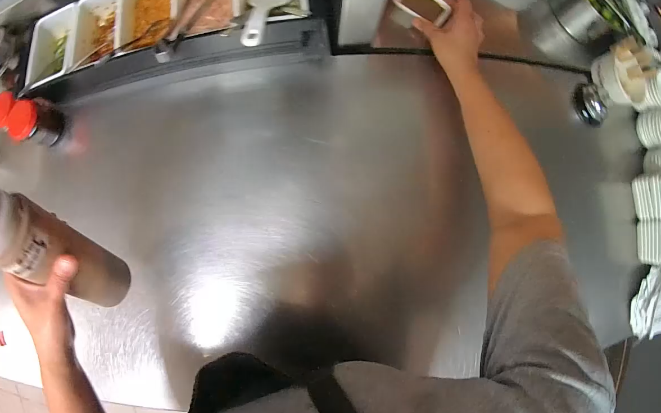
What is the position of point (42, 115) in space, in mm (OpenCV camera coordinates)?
(-475, -167, 419)

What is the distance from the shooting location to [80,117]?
43.2 cm

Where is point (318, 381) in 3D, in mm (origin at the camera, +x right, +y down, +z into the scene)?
(-7, 161, 293)

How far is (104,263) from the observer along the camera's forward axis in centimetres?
31.2

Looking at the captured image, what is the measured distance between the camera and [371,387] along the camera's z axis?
263mm

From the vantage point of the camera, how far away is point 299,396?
275 millimetres

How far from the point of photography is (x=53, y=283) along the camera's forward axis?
0.721ft

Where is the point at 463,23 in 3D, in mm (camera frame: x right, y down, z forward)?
(187, -245, 397)

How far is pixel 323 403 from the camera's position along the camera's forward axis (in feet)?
0.839

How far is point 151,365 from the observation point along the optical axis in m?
0.425

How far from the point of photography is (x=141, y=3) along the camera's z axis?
1.352 ft

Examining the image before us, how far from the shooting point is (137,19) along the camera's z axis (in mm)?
416
